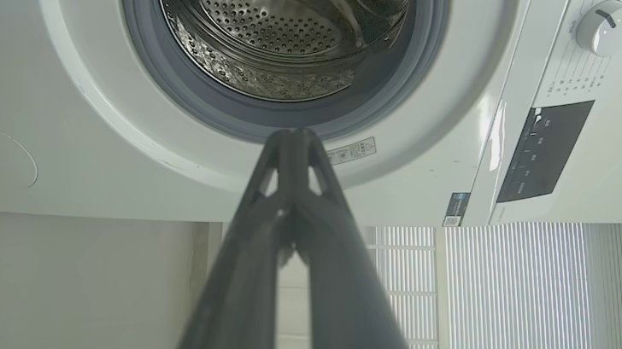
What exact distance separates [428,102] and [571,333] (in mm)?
2284

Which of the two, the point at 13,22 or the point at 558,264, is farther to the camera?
the point at 558,264

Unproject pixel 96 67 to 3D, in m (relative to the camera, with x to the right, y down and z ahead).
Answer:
(-0.252, -0.125, 0.474)

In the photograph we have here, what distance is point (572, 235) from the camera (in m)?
2.205

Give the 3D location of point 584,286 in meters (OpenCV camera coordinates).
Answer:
(1.395, 0.568, 2.238)

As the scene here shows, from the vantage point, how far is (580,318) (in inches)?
88.20

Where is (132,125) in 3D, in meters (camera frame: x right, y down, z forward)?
(-0.228, -0.062, 0.528)

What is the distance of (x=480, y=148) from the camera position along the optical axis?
0.526 meters

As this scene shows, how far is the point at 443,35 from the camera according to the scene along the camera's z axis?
1.434 feet

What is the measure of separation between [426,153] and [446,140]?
29 millimetres

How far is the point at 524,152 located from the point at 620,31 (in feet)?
0.575

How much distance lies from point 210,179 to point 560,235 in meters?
2.176

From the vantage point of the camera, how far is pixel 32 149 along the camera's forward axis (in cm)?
54.4

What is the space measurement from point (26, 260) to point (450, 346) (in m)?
2.061

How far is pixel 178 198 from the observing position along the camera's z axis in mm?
591

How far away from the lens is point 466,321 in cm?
226.8

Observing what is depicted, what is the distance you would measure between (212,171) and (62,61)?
22.7cm

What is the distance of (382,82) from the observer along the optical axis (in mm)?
495

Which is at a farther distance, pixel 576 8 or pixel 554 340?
pixel 554 340

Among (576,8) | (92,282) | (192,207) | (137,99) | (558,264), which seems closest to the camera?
(576,8)

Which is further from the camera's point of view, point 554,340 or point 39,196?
point 554,340

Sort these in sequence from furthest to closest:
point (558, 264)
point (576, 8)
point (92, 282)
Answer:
point (558, 264), point (92, 282), point (576, 8)

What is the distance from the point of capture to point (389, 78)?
48.5cm
